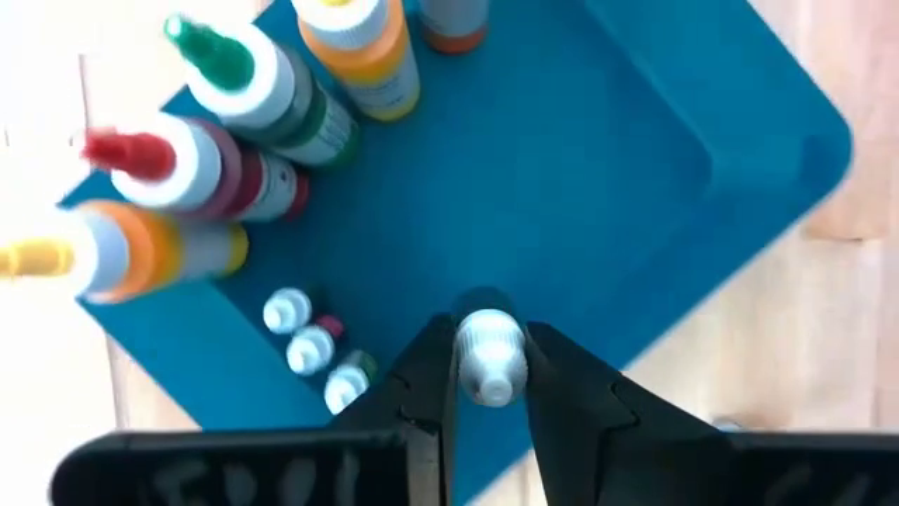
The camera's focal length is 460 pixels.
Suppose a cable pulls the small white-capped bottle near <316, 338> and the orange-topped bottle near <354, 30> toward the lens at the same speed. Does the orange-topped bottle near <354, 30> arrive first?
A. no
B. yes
B. yes
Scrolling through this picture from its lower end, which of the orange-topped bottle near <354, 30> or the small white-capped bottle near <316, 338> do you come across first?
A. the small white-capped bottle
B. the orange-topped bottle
A. the small white-capped bottle
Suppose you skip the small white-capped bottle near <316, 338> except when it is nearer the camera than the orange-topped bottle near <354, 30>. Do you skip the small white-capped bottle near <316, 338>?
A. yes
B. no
A. yes
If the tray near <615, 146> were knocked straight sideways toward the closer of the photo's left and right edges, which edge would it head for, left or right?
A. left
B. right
B. right
